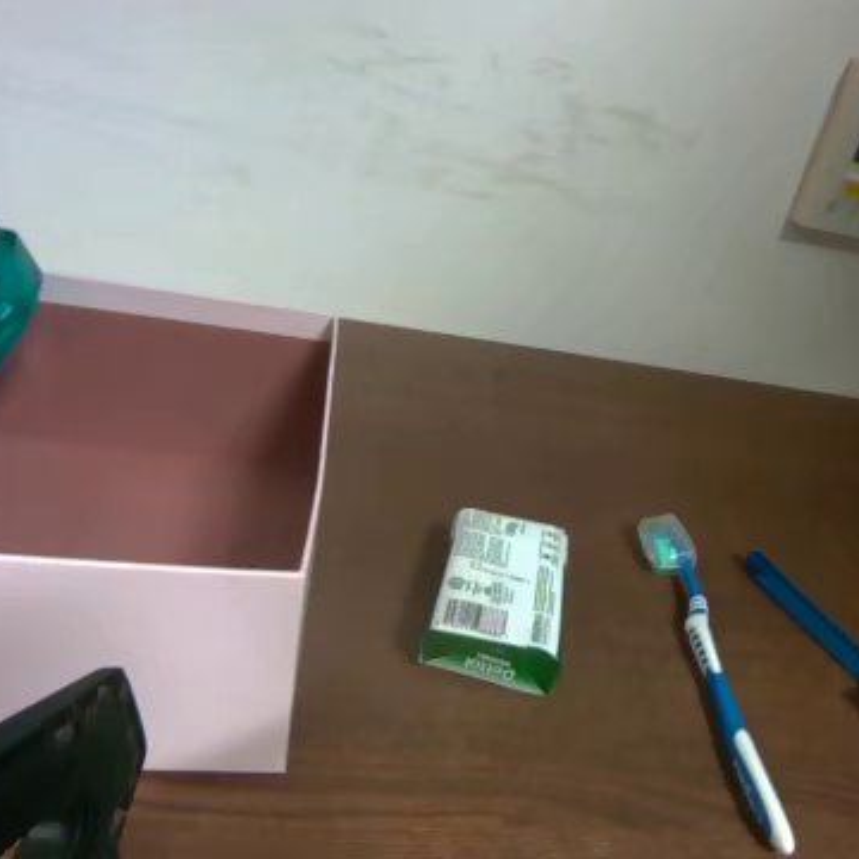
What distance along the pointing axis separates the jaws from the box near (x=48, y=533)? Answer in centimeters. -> around 21.7 cm
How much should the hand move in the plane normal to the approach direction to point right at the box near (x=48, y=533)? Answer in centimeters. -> left by 20.6 cm, down by 11.3 cm
